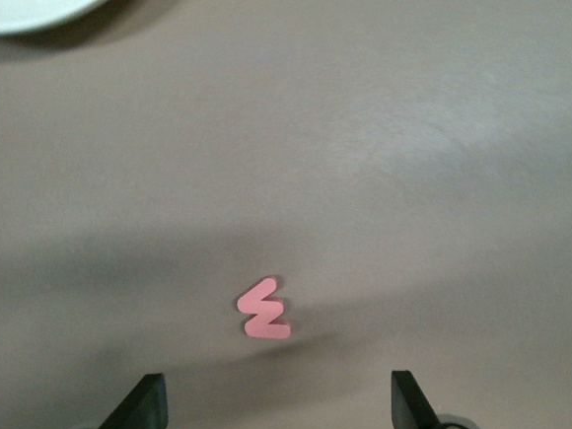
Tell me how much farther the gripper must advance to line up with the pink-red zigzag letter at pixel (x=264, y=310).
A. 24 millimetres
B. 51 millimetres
B
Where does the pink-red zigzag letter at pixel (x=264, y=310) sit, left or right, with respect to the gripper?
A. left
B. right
A
